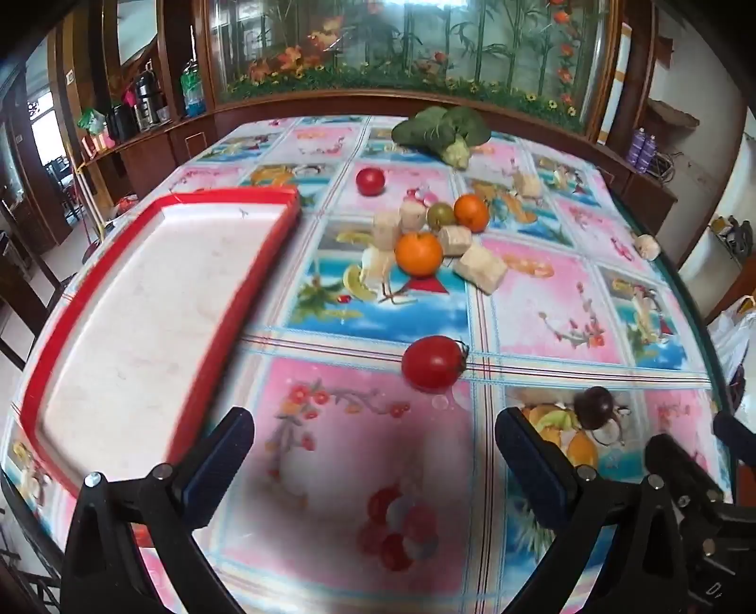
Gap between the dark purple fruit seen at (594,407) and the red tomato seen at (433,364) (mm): 86 millimetres
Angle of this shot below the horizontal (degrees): 50°
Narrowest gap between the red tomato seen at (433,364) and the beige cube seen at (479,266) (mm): 67 millimetres
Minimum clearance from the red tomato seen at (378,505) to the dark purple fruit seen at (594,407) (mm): 119 millimetres
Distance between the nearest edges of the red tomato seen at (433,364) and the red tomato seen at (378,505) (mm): 52 millimetres
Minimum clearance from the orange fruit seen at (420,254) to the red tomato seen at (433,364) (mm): 65 millimetres
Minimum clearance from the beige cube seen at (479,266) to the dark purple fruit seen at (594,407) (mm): 95 millimetres
